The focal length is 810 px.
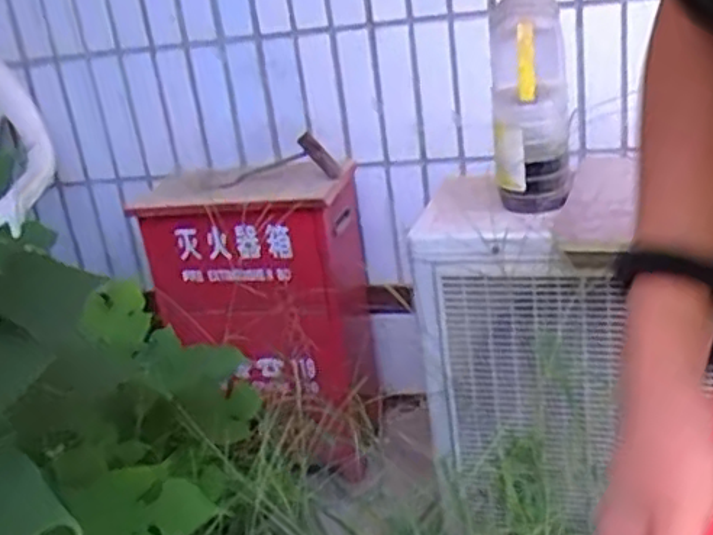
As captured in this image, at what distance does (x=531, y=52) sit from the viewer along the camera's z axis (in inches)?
40.89

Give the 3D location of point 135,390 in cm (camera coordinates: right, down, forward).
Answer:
(-28.2, 15.8, 104.1)

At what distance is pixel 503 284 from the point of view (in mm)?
1095

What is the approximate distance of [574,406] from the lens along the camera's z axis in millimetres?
1110

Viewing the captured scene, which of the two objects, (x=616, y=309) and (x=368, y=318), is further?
(x=368, y=318)

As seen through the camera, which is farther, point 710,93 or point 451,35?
point 451,35

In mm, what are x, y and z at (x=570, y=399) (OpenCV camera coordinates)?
(296, 182, 1107)

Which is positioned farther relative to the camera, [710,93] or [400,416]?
[400,416]

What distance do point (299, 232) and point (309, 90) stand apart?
0.977ft

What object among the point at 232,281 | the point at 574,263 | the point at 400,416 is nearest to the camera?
the point at 574,263

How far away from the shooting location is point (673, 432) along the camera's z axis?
1.351 ft

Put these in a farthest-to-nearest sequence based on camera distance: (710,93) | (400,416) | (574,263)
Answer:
(400,416)
(574,263)
(710,93)

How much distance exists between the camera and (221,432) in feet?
3.661

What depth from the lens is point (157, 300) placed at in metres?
1.328

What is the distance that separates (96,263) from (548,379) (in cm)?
85.2

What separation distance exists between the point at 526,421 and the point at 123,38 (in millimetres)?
971

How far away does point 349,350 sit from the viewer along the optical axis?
146.2 centimetres

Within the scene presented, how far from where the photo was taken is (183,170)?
1.524m

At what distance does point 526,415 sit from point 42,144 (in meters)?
0.986

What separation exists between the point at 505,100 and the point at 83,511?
28.56 inches

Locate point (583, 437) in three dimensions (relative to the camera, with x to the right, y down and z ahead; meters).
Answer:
(0.318, 0.238, 1.120)

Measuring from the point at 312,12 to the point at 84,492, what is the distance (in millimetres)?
987

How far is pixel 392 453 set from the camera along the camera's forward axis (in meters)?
1.484
